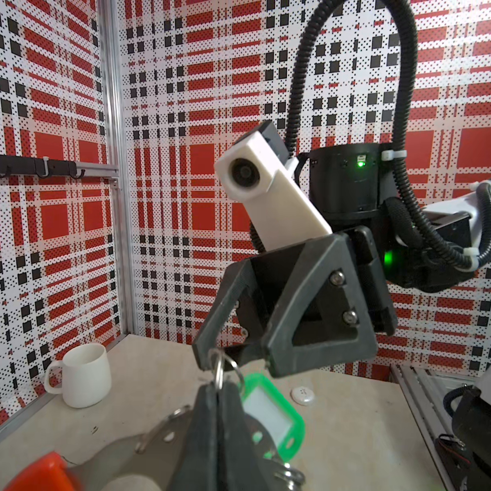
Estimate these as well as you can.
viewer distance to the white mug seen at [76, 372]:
53.7 centimetres.
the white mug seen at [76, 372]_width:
14.3 centimetres.
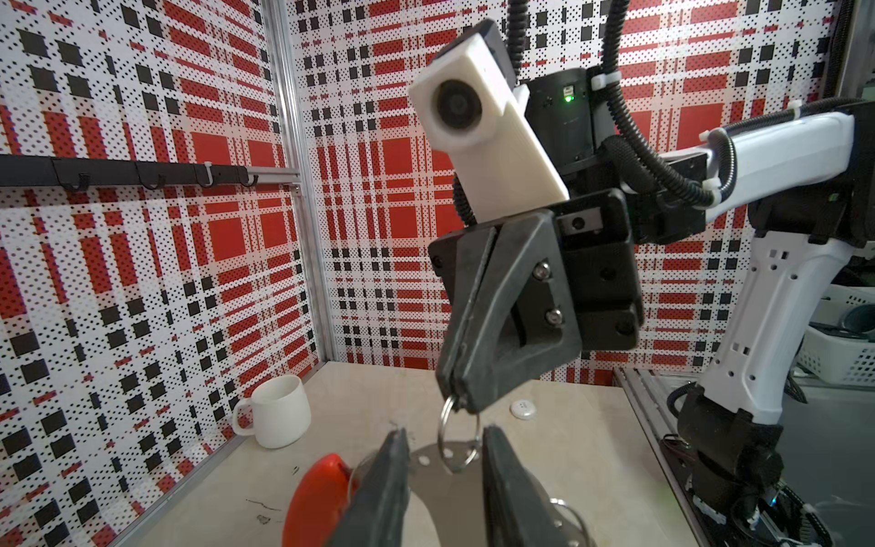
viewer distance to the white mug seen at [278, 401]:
52.9 centimetres.
